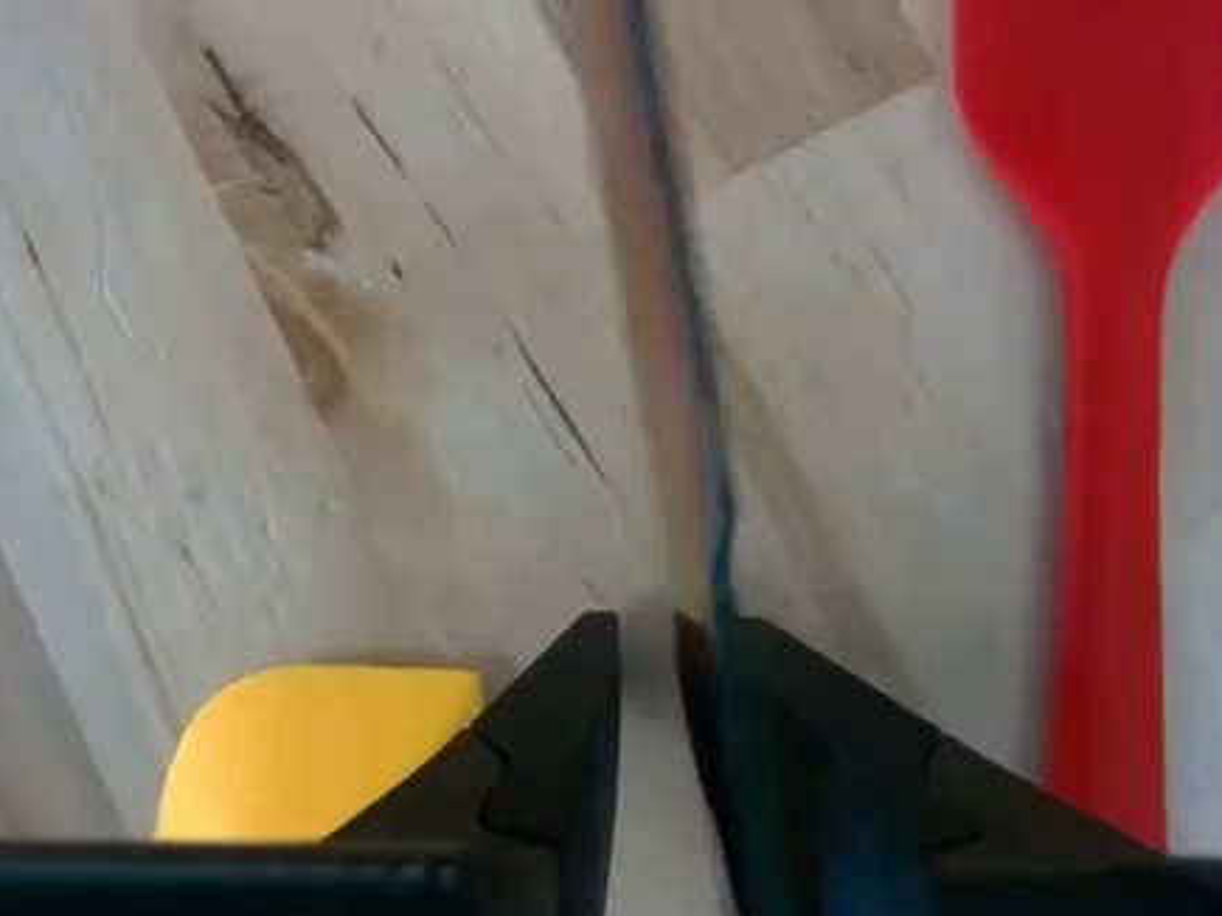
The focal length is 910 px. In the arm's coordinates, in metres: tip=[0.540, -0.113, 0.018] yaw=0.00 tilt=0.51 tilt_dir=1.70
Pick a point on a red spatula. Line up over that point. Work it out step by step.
Red spatula: pixel (1102, 169)
Where the gripper would land: (671, 672)
Error right in the image ≈ 0.047 m
Error up in the image ≈ 0.053 m
Image right, in the arm's axes = (cos(yaw), sin(yaw)) = (cos(0.00), sin(0.00)) = (1.000, 0.000)
Image up, in the arm's axes = (-sin(yaw), cos(yaw)) = (0.000, 1.000)
Move = error right × image right + error up × image up = 0.047 × (1.000, 0.000) + 0.053 × (0.000, 1.000) = (0.047, 0.053) m
Goal = tip + move = (0.540, -0.113) + (0.047, 0.053) = (0.587, -0.060) m
Distance to move = √(0.047² + 0.053²) = 0.071 m
Lined up to begin with (within 0.02 m)? 0.071 ≥ 0.02, so no
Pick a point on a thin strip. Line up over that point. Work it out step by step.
Thin strip: pixel (672, 422)
Where the gripper would land: (671, 672)
Error right in the image ≈ 0.000 m
Error up in the image ≈ 0.028 m
Image right, in the arm's axes = (cos(yaw), sin(yaw)) = (cos(0.00), sin(0.00)) = (1.000, 0.000)
Image up, in the arm's axes = (-sin(yaw), cos(yaw)) = (0.000, 1.000)
Move = error right × image right + error up × image up = 0.000 × (1.000, 0.000) + 0.028 × (0.000, 1.000) = (0.000, 0.028) m
Goal = tip + move = (0.540, -0.113) + (0.000, 0.028) = (0.540, -0.085) m
Distance to move = √(0.000² + 0.028²) = 0.028 m
Lined up to begin with (within 0.02 m)? 0.028 ≥ 0.02, so no
